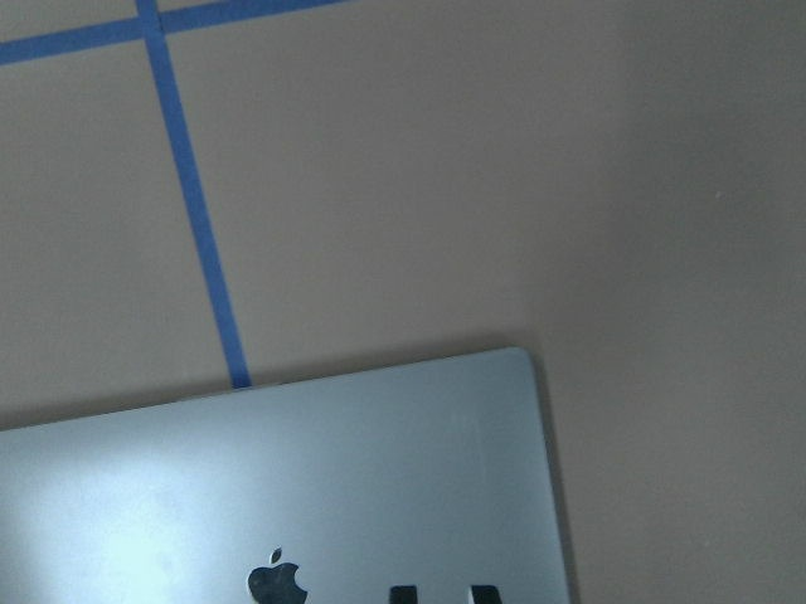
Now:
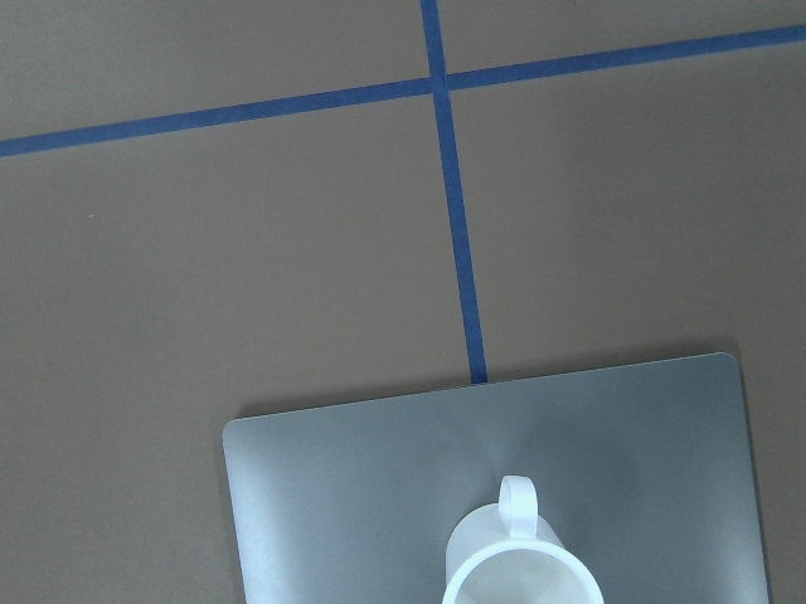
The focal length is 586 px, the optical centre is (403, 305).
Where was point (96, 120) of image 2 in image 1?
out of view
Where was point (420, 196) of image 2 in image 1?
[144, 173]
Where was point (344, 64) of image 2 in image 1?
[27, 4]
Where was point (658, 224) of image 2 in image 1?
[433, 197]
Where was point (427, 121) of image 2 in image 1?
[142, 76]
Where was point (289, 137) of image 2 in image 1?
out of view
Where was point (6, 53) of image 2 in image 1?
out of view
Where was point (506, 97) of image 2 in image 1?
[238, 40]
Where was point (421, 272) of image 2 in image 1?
[158, 264]
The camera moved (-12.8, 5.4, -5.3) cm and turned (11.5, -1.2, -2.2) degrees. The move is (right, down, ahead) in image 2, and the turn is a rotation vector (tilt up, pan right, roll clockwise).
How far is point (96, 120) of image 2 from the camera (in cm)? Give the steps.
Match in image 1: out of view, so can't triangulate
Estimated depth ~ 35.3 cm
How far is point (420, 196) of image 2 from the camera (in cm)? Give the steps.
Match in image 1: (144, 173)
Lens distortion: small
Corrected for the turn = (144, 173) rotated by (-11.5, 1.2, 2.2) degrees = (168, 284)
Disparity in x = 168 - 420 = -252 px
Pixels from centre = 168 - 403 = -235 px
Depth = (focal length * move right - pixels from centre * move ahead) / disparity = (586 * (-12.8) - (-235) * (-5.3)) / (-252) = (-7500.8 - 1245.5) / (-252) = -8746.3 / (-252) = 34.7 cm
